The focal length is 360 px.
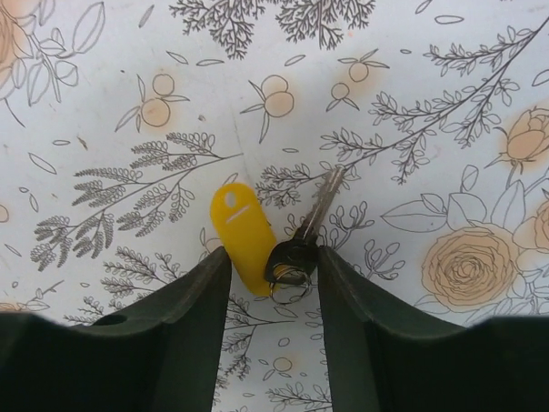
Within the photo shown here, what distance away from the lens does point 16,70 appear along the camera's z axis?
0.137 meters

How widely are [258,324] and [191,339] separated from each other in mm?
90

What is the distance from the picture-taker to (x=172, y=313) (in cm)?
8.0

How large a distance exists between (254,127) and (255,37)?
0.103 feet

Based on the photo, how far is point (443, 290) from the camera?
15.4 cm

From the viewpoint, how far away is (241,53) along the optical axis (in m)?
0.128

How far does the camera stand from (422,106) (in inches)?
5.08

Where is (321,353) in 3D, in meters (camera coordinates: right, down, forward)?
(0.023, 0.071, 0.171)

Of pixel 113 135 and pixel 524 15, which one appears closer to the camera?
pixel 524 15

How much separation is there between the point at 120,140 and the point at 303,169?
0.242ft

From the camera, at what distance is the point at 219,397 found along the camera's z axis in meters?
0.186

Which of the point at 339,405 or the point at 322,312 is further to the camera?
the point at 322,312

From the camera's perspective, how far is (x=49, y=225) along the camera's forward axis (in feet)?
0.520

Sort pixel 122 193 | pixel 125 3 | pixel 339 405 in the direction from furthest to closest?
pixel 122 193 → pixel 125 3 → pixel 339 405

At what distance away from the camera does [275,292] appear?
161 mm

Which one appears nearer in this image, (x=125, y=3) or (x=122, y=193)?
(x=125, y=3)

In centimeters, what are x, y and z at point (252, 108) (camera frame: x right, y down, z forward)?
(-0.8, -3.6, 13.4)

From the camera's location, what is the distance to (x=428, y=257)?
0.489 feet

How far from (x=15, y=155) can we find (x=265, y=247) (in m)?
0.111

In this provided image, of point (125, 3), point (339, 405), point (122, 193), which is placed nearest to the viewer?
point (339, 405)

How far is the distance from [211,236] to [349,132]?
2.81 inches

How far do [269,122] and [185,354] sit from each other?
88 millimetres

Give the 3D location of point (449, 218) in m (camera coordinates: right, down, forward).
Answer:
(0.070, 0.005, 0.143)
